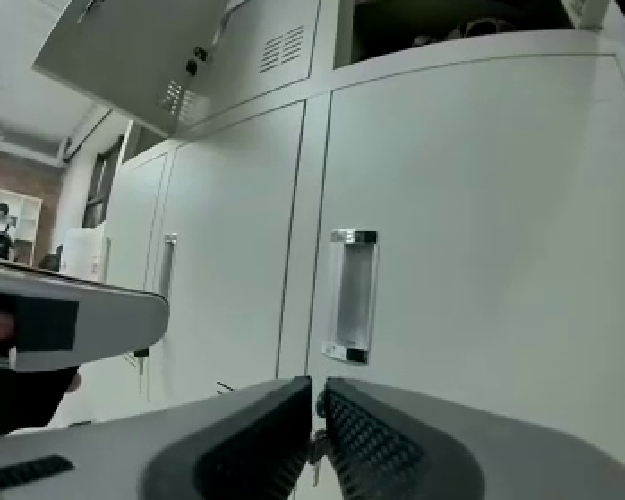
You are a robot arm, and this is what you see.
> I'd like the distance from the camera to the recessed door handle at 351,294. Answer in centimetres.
22cm
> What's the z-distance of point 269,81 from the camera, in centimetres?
31cm
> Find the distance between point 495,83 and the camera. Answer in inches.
7in
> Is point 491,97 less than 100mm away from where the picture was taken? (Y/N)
N
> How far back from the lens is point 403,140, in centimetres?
21cm
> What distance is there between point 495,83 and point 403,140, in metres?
0.09m
